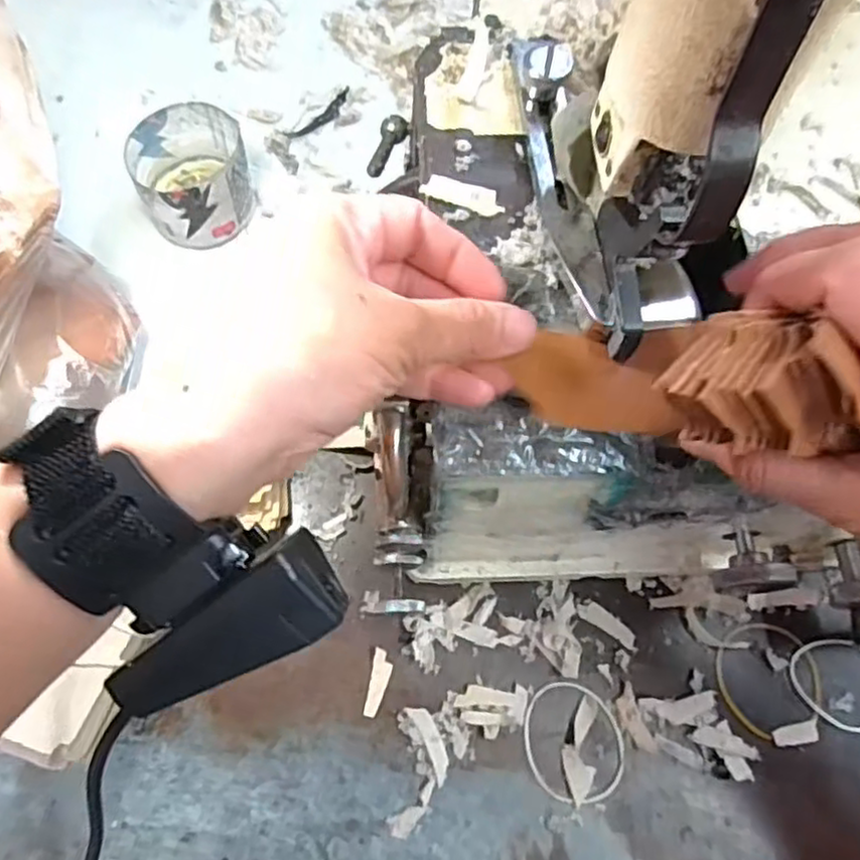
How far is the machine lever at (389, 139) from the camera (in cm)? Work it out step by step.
Edges: (404, 118), (367, 174)
True size: about 3.3 cm
Size in the image = sqrt((404 - 367)^2 + (174 - 118)^2) = 67 px
Focal length: about 700 px
Distance from the camera = focal length * true size / size in the image = 700 * 3.3 / 67 = 34.5 cm
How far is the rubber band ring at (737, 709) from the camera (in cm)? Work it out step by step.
Edges: (775, 624), (753, 736)
True size: about 5.8 cm
Size in the image = sqrt((775 - 753)^2 + (736 - 624)^2) = 114 px
Distance from the camera = focal length * true size / size in the image = 700 * 5.8 / 114 = 35.6 cm
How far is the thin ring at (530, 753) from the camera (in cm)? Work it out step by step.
Edges: (574, 682), (574, 808)
True size: about 6.2 cm
Size in the image = 808 - 682 = 126 px
Distance from the camera = focal length * true size / size in the image = 700 * 6.2 / 126 = 34.4 cm
